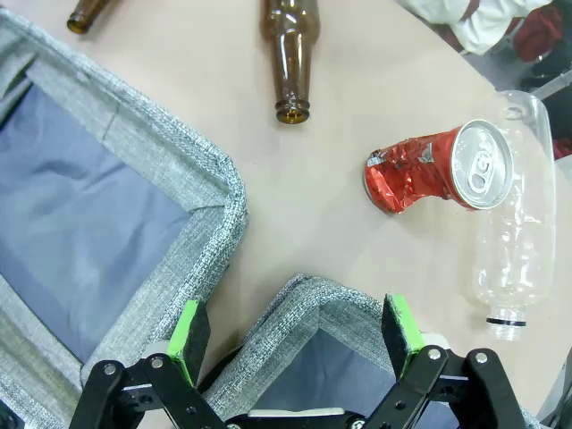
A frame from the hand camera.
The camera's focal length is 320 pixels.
Seen from the camera, the spot at pixel x=66, y=179 lies at a depth of 23 centimetres.
Seen from the camera, the spot at pixel x=79, y=26 lies at a depth of 22 centimetres.
Seen from the camera, the spot at pixel x=519, y=172 lies at a depth of 30 centimetres.
Seen from the camera, the spot at pixel x=135, y=183 lies at a depth of 24 centimetres.
Seen from the camera, the spot at pixel x=407, y=129 lies at a depth of 29 centimetres.
Seen from the camera, the spot at pixel x=223, y=410 lies at a depth of 15 centimetres.
